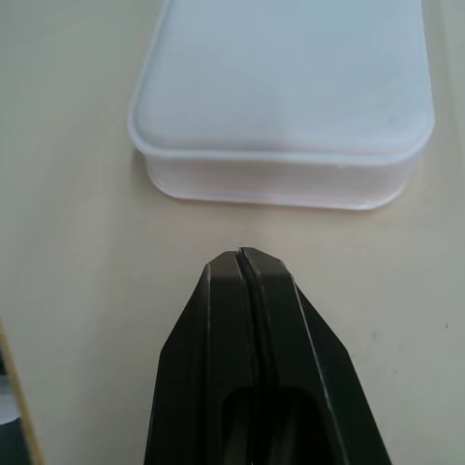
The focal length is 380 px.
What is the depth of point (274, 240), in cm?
11.0
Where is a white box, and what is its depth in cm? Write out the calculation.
Pixel: (288, 91)
Edges: (132, 105), (432, 105)
Span in the image = 432 - 132 = 300 px
True span ~ 7.9 cm
Depth = focal length * true span / span in the image = 380 * 7.9 / 300 = 10.0 cm
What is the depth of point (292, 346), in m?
0.059
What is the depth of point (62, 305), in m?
0.111
